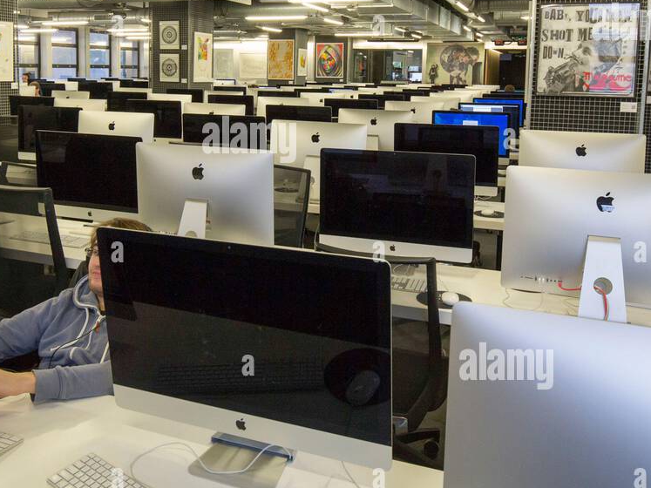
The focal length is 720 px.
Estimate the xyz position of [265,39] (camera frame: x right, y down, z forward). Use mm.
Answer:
(-2408, -8216, 28257)

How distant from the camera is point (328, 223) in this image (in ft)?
11.4

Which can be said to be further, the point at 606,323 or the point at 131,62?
the point at 131,62

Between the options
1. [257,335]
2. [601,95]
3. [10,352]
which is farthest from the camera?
[601,95]

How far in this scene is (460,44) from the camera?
3096 centimetres

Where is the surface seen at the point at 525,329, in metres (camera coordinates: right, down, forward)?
(0.32, 0.14, 1.24)

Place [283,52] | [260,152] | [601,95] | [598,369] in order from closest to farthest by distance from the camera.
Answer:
1. [598,369]
2. [260,152]
3. [601,95]
4. [283,52]

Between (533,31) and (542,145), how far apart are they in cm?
470

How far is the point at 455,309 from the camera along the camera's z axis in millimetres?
1280

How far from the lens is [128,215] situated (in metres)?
3.82

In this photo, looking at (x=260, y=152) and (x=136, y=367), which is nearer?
(x=136, y=367)

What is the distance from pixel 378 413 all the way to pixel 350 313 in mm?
234

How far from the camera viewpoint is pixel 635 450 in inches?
45.4

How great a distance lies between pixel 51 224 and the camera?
10.1 ft

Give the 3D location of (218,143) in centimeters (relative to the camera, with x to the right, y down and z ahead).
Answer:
(-98, -92, 648)

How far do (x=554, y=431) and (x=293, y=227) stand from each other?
9.04 feet

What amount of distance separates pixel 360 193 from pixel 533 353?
2211 millimetres

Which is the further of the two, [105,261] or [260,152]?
[260,152]

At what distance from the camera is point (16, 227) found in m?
3.26

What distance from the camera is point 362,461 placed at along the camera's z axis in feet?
5.52

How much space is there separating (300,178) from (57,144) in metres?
1.40

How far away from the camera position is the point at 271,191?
2946mm

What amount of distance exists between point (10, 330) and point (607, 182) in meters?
2.15
